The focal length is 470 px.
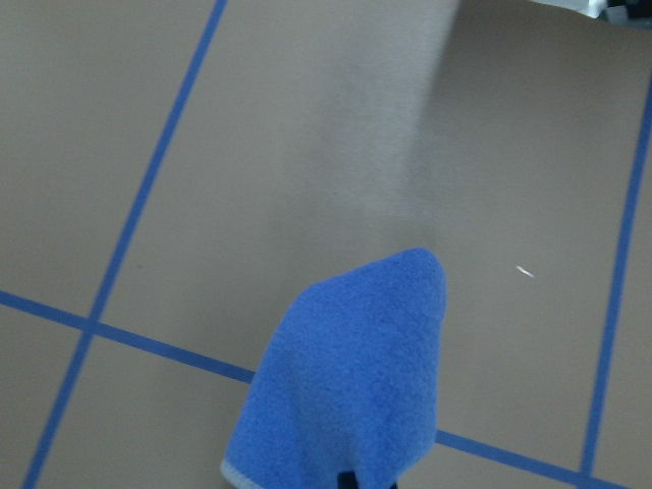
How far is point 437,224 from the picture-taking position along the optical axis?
1.305 feet

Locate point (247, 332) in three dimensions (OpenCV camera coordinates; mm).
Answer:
(-66, 73, 386)

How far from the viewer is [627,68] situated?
421mm

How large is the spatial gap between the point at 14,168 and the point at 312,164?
0.27 m

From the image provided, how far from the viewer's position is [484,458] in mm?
358

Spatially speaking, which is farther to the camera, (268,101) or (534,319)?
(268,101)

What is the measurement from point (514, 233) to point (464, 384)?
0.429 ft

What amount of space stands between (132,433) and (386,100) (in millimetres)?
351

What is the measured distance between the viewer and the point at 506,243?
392 millimetres

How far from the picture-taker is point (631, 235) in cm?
38.9

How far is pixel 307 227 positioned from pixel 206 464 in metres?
0.20

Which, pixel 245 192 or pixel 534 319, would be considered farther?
pixel 245 192

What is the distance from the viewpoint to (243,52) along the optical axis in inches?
17.33

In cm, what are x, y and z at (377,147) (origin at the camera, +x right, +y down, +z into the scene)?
(4.4, -8.4, 41.5)

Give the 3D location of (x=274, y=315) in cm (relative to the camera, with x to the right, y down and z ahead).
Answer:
(-4.3, 6.0, 38.8)

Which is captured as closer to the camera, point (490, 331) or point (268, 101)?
point (490, 331)

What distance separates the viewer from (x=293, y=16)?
446 mm

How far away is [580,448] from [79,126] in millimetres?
500

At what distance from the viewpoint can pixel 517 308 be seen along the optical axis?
0.38m

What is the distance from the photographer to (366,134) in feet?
1.37

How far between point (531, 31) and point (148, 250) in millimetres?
397
